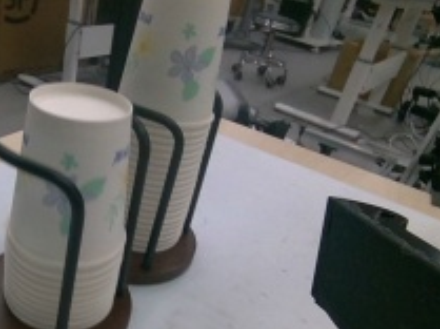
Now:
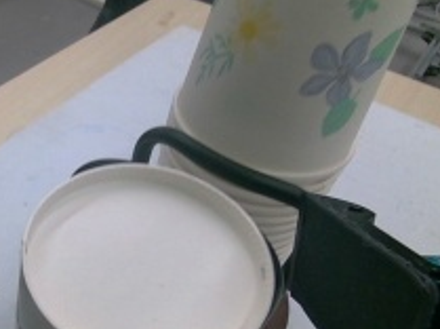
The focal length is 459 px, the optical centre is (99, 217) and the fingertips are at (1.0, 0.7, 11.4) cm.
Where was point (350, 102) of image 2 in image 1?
[195, 83]
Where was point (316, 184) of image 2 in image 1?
[187, 132]
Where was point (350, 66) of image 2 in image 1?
[189, 62]
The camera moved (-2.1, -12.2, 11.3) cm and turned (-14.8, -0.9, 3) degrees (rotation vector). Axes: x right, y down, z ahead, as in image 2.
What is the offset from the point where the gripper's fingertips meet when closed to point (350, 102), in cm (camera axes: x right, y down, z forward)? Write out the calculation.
Same point in image 1: (195, 83)
Lens distortion: small
With the camera's turn undone = (195, 83) rotated by (14.8, 0.9, -3) degrees = (203, -66)
Parallax in y = -66 − 102 = -168 px
Pixels from centre = -66 − 217 = -283 px
Depth = (focal length × move down − pixels from centre × move ahead) / parallax = (459 × (-12.2) − (-283) × 11.3) / (-168) = (-5599.8 − (-3197.9)) / (-168) = -2401.9 / (-168) = 14.3 cm
Right of the camera = (x − centre x) × depth / focal length = (350 − 99) × 14.3 / 459 = 7.8 cm
Down from the camera = (y − centre y) × depth / focal length = (102 − 217) × 14.3 / 459 = -3.6 cm
From the fingertips = (right, down, depth) − fingertips = (7.8, -3.6, 14.3) − (1.0, 0.7, 11.4) = (6.8, -4.3, 2.9) cm
Would the fingertips close on that exact spot? no
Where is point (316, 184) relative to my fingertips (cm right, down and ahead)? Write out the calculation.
Same point in image 1: (187, 132)
Lens distortion: small
With the camera's turn undone = (187, 132) rotated by (14.8, 0.9, -3) degrees = (194, -6)
Parallax in y = -6 − 184 = -190 px
Pixels from centre = -6 − 217 = -223 px
Depth = (focal length × move down − pixels from centre × move ahead) / parallax = (459 × (-12.2) − (-223) × 11.3) / (-190) = (-5599.8 − (-2519.9)) / (-190) = -3079.9 / (-190) = 16.2 cm
Right of the camera = (x − centre x) × depth / focal length = (316 − 99) × 16.2 / 459 = 7.7 cm
Down from the camera = (y − centre y) × depth / focal length = (184 − 217) × 16.2 / 459 = -1.2 cm
From the fingertips = (right, down, depth) − fingertips = (7.7, -1.2, 16.2) − (1.0, 0.7, 11.4) = (6.7, -1.9, 4.8) cm
Would the fingertips close on that exact spot? no
